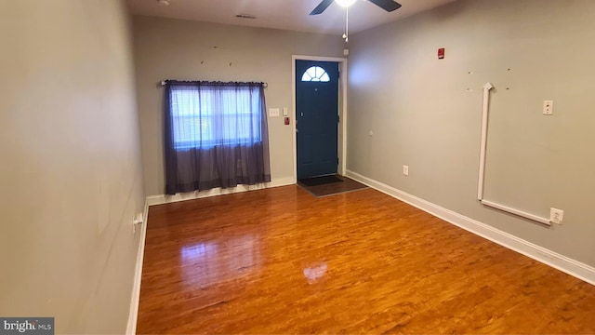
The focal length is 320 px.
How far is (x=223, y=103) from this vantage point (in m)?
4.66

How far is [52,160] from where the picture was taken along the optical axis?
2.47 ft

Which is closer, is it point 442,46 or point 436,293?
point 436,293

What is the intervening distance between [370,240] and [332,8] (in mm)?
2742

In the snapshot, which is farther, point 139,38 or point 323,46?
point 323,46

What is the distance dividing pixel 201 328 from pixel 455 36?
12.4 feet

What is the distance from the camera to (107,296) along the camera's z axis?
1350mm

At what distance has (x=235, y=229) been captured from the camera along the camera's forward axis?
12.0ft

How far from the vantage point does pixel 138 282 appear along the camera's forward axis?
2.54 m

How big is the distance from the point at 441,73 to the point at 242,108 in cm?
275

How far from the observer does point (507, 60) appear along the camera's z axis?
3.06m

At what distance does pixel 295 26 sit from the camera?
4.73 metres

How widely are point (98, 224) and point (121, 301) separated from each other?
0.79 m

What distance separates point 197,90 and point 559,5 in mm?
4031

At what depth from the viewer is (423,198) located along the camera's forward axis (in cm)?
425

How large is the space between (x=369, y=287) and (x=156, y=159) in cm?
341

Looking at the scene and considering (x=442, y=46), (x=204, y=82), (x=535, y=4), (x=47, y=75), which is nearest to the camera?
(x=47, y=75)

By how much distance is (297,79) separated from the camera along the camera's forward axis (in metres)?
5.41

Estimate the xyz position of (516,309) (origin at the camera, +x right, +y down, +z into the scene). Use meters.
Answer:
(1.53, 0.99, 2.22)

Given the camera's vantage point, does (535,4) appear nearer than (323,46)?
Yes

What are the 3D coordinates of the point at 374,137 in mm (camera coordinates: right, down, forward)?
(1230, -485, 5113)

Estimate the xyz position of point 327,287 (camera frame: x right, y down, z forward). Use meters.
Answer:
(0.24, 0.94, 2.50)

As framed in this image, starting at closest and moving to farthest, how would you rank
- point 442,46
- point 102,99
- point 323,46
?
1. point 102,99
2. point 442,46
3. point 323,46
